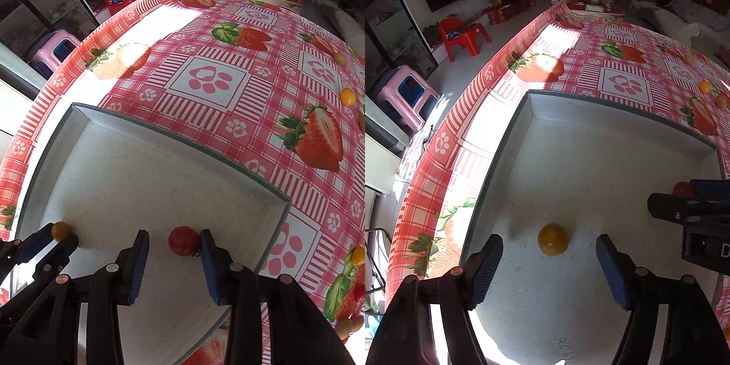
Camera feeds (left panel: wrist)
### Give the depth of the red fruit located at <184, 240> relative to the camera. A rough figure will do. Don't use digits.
one hundred fourteen millimetres

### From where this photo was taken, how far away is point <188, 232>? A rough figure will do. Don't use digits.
one hundred seventeen millimetres

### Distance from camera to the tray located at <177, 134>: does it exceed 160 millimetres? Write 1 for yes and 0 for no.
0

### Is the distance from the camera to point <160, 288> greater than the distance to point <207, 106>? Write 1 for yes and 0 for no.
0

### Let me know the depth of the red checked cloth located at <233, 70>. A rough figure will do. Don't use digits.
one hundred sixty millimetres

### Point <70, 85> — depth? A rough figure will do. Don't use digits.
one hundred fifty-eight millimetres

